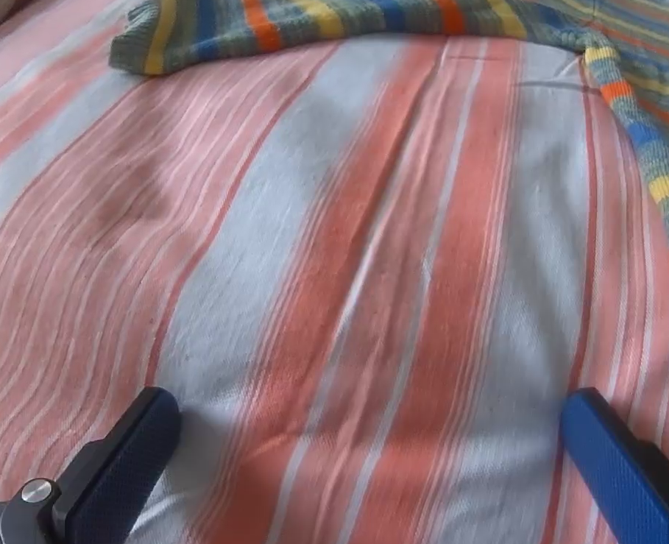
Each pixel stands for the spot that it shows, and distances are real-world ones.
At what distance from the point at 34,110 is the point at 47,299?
0.124m

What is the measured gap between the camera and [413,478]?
88 millimetres

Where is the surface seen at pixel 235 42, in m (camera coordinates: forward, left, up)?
(0.186, 0.047, 0.104)

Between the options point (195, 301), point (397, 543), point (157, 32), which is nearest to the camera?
point (397, 543)

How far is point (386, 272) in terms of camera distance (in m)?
0.115

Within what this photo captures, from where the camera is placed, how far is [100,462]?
7.4 centimetres

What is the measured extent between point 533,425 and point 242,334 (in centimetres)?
7.1

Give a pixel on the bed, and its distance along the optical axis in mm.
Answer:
[299, 255], 121 mm

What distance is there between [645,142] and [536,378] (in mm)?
101

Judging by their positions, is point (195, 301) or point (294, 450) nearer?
point (294, 450)

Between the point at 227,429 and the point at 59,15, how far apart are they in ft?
1.164

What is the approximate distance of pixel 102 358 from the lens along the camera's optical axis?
10.8cm

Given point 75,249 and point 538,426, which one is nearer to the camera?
point 538,426

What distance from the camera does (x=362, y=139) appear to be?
145 millimetres

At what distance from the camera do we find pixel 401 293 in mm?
112

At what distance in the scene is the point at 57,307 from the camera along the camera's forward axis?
0.382 feet

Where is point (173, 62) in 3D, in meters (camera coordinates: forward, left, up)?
(0.184, 0.075, 0.095)

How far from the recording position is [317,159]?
0.141m
